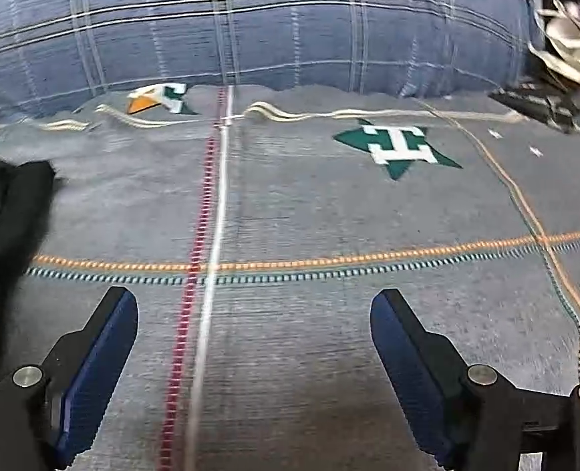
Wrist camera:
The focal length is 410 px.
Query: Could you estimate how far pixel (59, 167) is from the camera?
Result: approx. 287 mm
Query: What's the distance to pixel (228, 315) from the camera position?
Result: approx. 214 mm
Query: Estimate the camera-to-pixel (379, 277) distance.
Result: approx. 240 mm
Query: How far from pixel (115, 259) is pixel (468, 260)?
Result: approx. 221 mm
